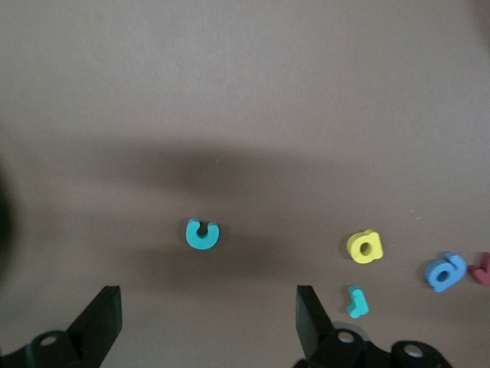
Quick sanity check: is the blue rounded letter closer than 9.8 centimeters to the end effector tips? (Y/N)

N

